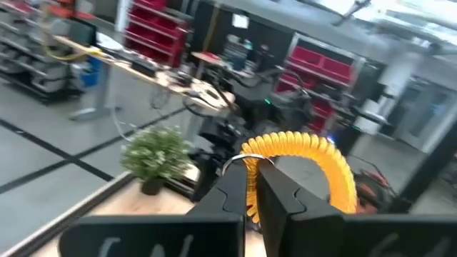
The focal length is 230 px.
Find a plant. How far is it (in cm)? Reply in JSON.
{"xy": [154, 158], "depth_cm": 61.5}
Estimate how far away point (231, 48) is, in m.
5.002
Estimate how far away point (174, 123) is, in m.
3.230
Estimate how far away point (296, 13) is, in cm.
461.3
